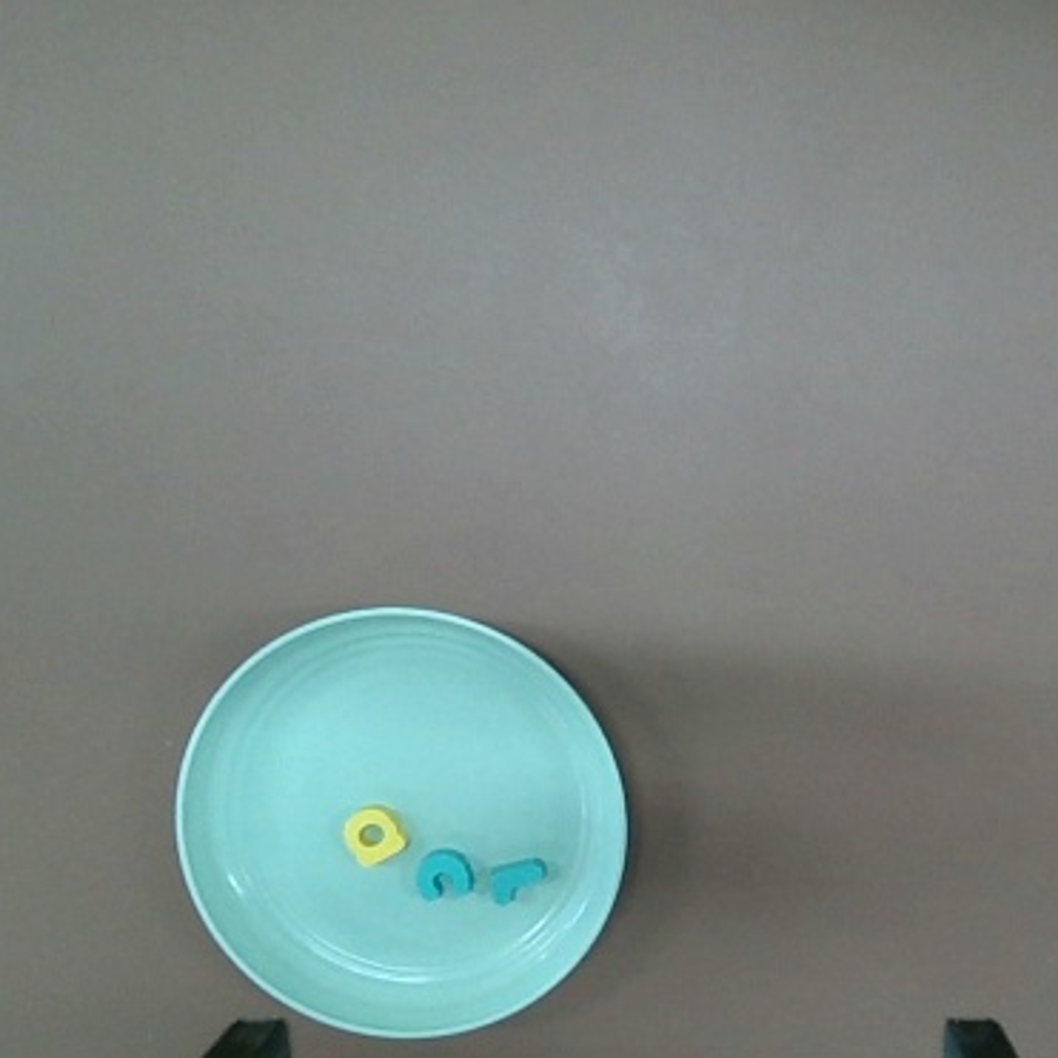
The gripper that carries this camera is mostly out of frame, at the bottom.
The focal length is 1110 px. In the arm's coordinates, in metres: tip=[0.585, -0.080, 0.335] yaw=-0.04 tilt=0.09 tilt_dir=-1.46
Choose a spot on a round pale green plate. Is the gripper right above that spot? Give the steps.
Round pale green plate: at (417, 714)
Spot straight below the gripper: (656, 627)
Offset right in the picture ≈ -0.110 m
Offset up in the picture ≈ -0.036 m
Picture right, in the arm's axes = (cos(yaw), sin(yaw)) = (cos(-0.04), sin(-0.04)) = (0.999, -0.040)
Picture up, in the arm's axes = (-sin(yaw), cos(yaw)) = (0.040, 0.999)
Move = offset right × picture right + offset up × picture up = -0.110 × (0.999, -0.040) + (-0.036) × (0.040, 0.999) = (-0.111, -0.032) m
Goal = tip + move = (0.585, -0.080) + (-0.111, -0.032) = (0.474, -0.112) m
Distance to move = √((-0.111)² + (-0.032)²) = 0.116 m
Lined up (within 0.02 m)? 0.116 ≥ 0.02, so no
